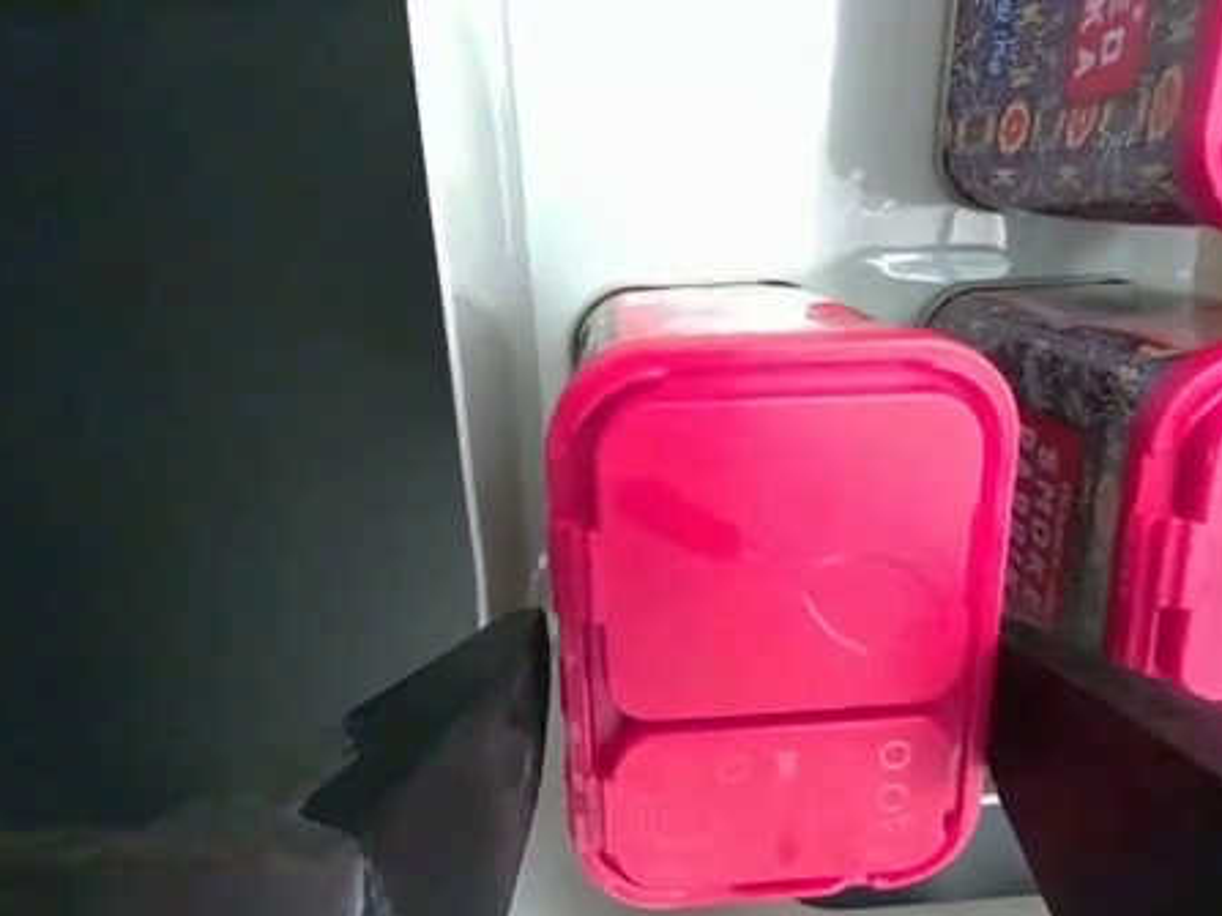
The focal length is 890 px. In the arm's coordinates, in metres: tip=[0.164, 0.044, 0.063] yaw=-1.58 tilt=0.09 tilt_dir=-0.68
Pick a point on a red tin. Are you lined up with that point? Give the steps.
Red tin: at (780, 616)
Going straight down, the gripper lands at: (768, 653)
Gap right in the picture ≈ -0.002 m
Gap up in the picture ≈ 0.013 m
Picture right, in the arm's axes = (cos(yaw), sin(yaw)) = (cos(-1.58), sin(-1.58)) = (-0.009, -1.000)
Picture up, in the arm's axes = (-sin(yaw), cos(yaw)) = (1.000, -0.009)
Move = gap right × picture right + gap up × picture up = -0.002 × (-0.009, -1.000) + 0.013 × (1.000, -0.009) = (0.013, 0.002) m
New position = tip + move = (0.164, 0.044) + (0.013, 0.002) = (0.177, 0.046) m
Distance to move = √(0.013² + 0.002²) = 0.013 m
Lined up (within 0.02 m)? 0.013 < 0.02, so yes
